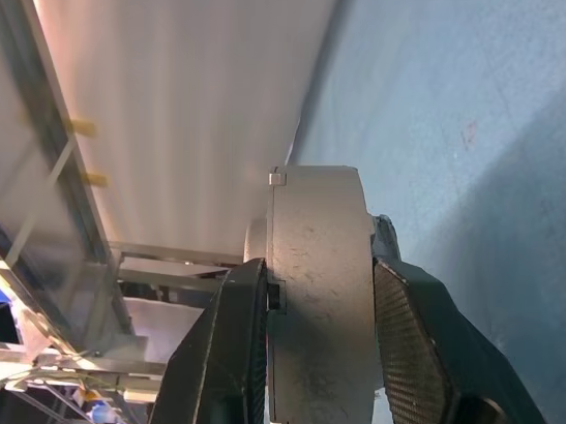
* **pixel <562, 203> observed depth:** 0.12 metres
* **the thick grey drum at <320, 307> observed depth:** 0.09 metres
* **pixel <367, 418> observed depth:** 0.09 metres
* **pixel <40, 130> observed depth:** 0.63 metres
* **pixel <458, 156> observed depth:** 0.19 metres
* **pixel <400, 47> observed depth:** 0.31 metres
